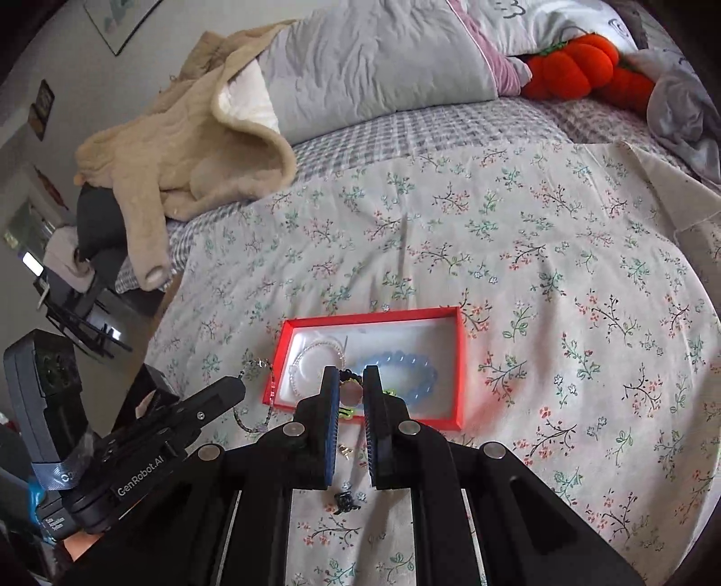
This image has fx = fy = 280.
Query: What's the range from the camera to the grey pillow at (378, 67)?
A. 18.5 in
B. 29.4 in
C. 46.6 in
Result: A
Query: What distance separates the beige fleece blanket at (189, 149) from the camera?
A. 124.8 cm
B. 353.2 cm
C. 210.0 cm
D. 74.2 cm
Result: D
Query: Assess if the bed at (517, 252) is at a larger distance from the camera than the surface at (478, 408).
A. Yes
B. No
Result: A
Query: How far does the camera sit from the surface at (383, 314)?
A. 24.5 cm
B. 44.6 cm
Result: A
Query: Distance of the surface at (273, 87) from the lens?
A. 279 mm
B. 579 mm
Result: B
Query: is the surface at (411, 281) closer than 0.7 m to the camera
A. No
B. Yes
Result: B
